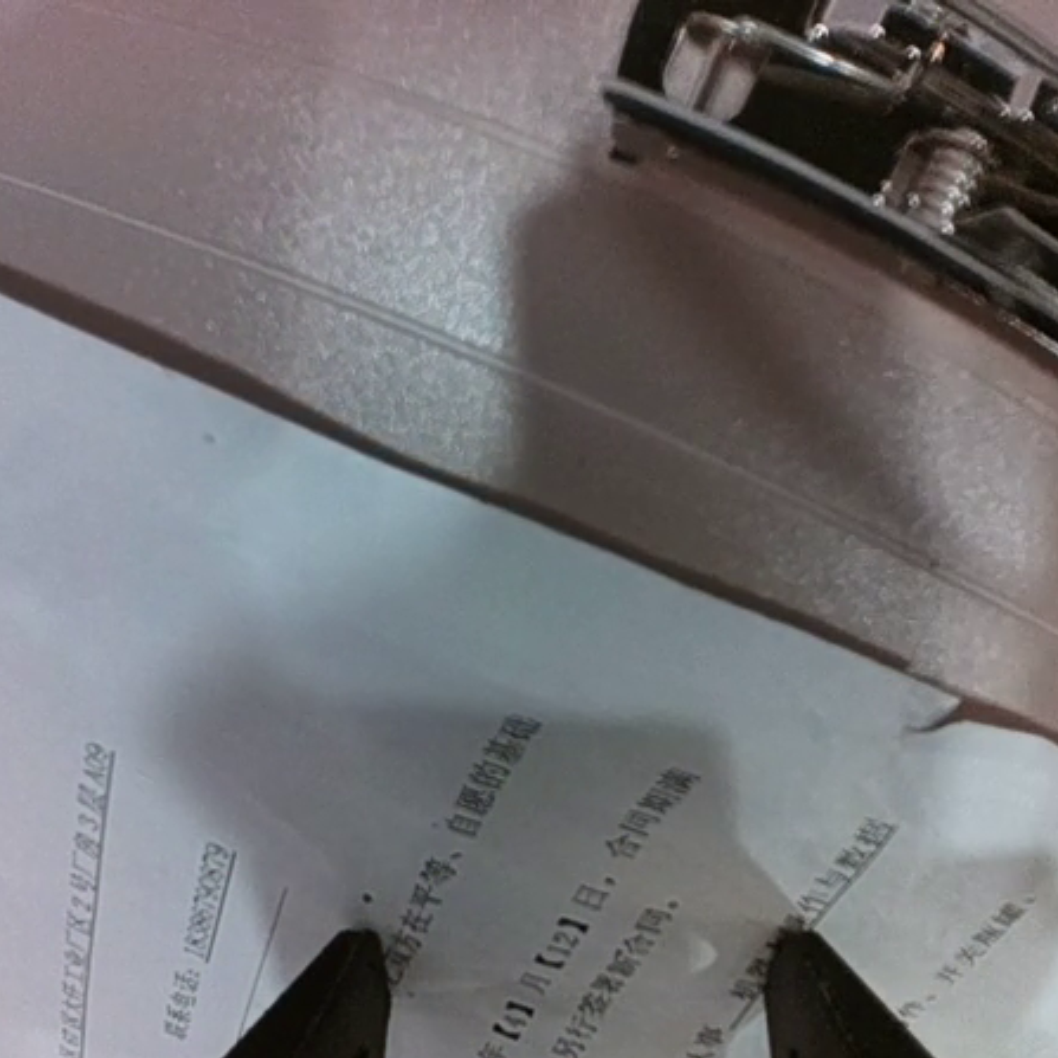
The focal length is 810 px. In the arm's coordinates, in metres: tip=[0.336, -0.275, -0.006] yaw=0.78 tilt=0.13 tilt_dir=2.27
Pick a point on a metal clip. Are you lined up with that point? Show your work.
Metal clip: at (914, 117)
Where the gripper would land: (576, 973)
Offset right in the picture ≈ 0.029 m
Offset up in the picture ≈ 0.098 m
Picture right, in the arm's axes = (cos(yaw), sin(yaw)) = (cos(0.78), sin(0.78)) = (0.711, 0.703)
Picture up, in the arm's axes = (-sin(yaw), cos(yaw)) = (-0.703, 0.711)
Move = offset right × picture right + offset up × picture up = 0.029 × (0.711, 0.703) + 0.098 × (-0.703, 0.711) = (-0.048, 0.090) m
Goal = tip + move = (0.336, -0.275) + (-0.048, 0.090) = (0.288, -0.185) m
Length of the move = √((-0.048)² + 0.090²) = 0.102 m
Lined up (within 0.02 m)? 0.102 ≥ 0.02, so no
